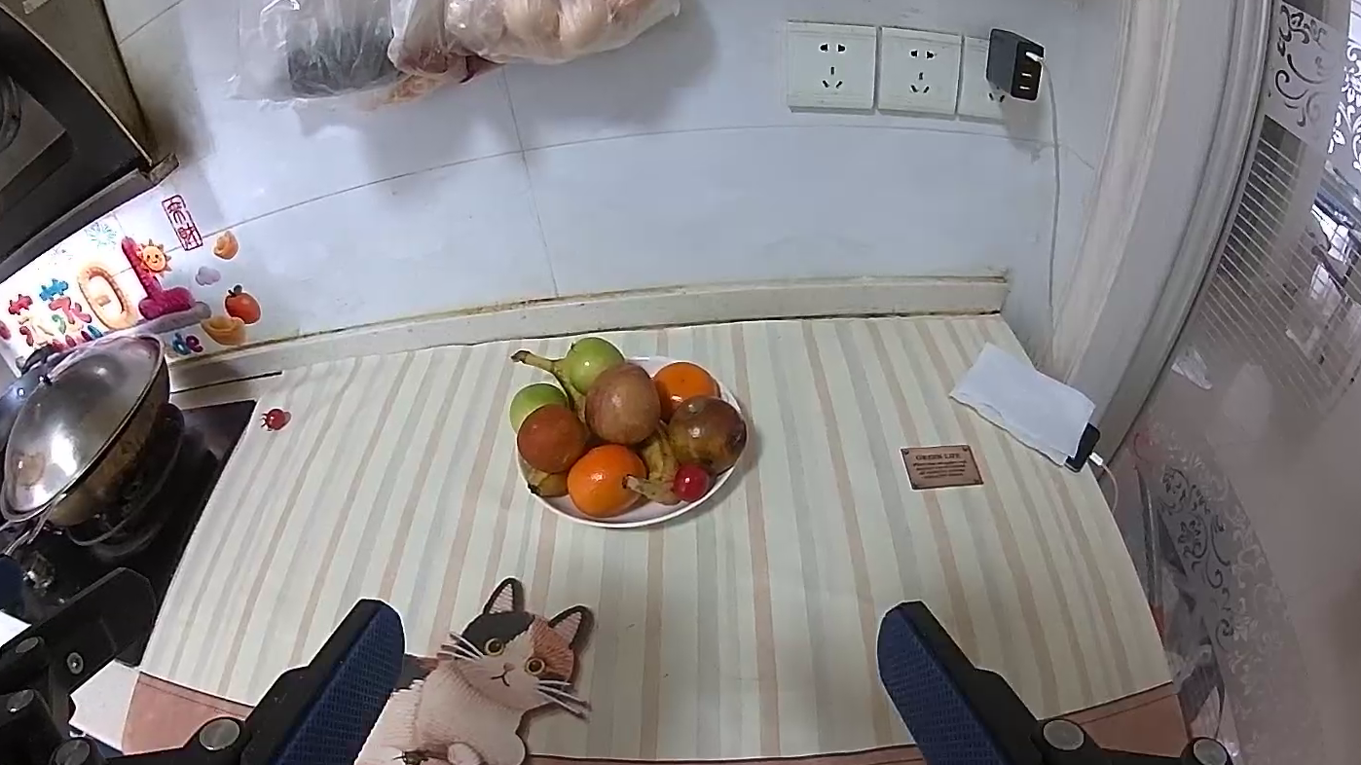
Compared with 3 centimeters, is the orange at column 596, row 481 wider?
Yes

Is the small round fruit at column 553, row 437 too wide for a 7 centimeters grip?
No

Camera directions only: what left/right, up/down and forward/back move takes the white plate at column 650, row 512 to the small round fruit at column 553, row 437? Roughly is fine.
Left by 8 centimeters; up by 6 centimeters; back by 2 centimeters

